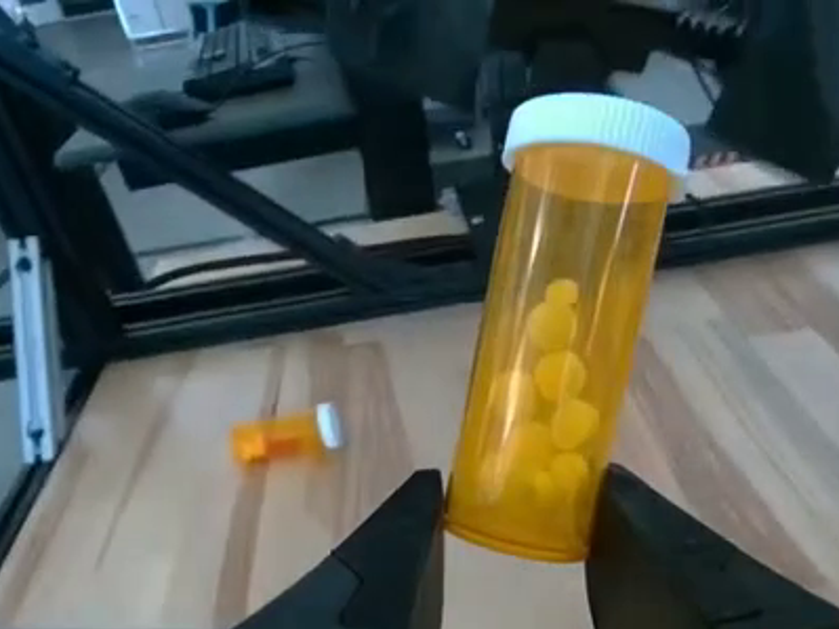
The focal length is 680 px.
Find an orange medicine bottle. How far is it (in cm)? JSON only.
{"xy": [596, 148], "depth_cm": 9.5}
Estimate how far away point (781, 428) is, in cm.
37.6
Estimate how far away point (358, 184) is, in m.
0.900
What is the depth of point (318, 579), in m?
0.069
